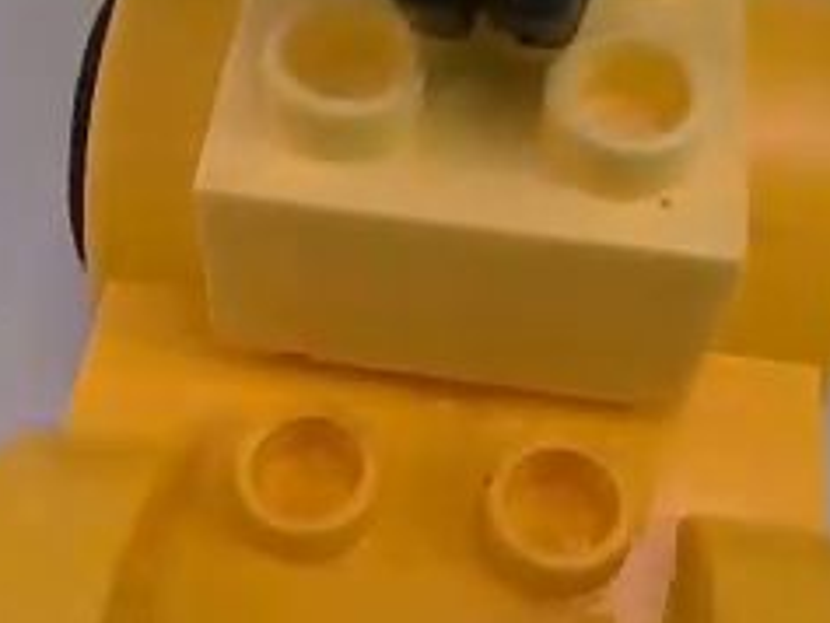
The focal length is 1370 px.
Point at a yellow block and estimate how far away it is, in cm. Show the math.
Location: (481, 211)
Edge pixels: (222, 73), (741, 133)
Span in the image = sqrt((741 - 222)^2 + (133 - 73)^2) = 522 px
True span: about 3.2 cm
Distance = focal length * true span / span in the image = 1370 * 3.2 / 522 = 8.4 cm
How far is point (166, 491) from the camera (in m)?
0.086
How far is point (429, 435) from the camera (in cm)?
9.2
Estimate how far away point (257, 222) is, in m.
0.083
